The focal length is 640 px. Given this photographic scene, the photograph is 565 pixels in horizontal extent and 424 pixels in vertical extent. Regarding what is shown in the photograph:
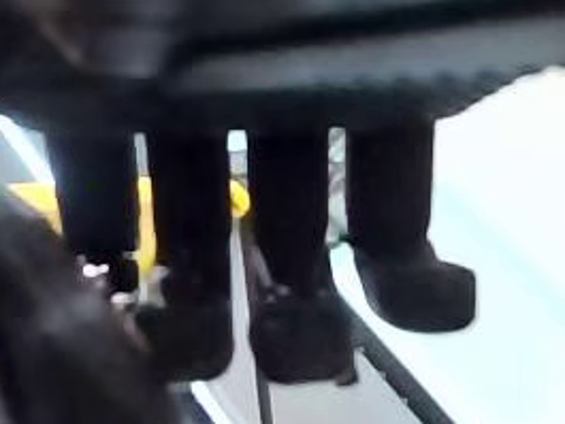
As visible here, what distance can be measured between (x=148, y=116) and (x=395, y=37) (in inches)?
0.98

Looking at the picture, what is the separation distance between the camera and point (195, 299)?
10.4 cm

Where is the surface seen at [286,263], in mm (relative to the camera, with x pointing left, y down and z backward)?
(-1, 9, -109)

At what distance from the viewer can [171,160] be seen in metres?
0.101

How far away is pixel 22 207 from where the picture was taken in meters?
0.076

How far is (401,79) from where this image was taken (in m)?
0.066

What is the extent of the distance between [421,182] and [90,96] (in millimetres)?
66

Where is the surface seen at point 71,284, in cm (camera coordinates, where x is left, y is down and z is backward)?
(2.3, 0.8, -6.8)

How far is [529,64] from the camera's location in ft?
0.220

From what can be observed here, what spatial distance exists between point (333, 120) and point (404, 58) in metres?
0.015

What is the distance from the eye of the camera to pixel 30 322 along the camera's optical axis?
6.1 centimetres

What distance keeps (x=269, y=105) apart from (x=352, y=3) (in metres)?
0.016

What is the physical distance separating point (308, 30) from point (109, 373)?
3.9cm

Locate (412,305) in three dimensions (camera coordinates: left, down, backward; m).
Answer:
(-0.022, 0.017, -0.118)

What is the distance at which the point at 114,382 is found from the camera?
66 mm

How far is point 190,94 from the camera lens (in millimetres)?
63

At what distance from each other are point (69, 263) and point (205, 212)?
3.6 centimetres

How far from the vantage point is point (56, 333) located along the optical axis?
6.3 cm
